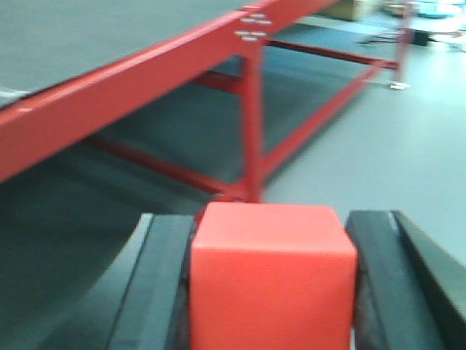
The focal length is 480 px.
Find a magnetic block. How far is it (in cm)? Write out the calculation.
Pixel: (272, 287)
Edges: (190, 282), (354, 286)
Span in pixels = √((354 − 190)² + (286 − 282)²) = 164 px
Physical span ≈ 3.4 cm
Distance = focal length × physical span / span in pixels = 480 × 3.4 / 164 = 10.0 cm
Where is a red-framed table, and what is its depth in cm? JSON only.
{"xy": [101, 96], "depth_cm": 89.8}
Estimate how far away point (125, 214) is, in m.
1.76
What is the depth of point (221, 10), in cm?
123.6
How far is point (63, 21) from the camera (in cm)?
118.3
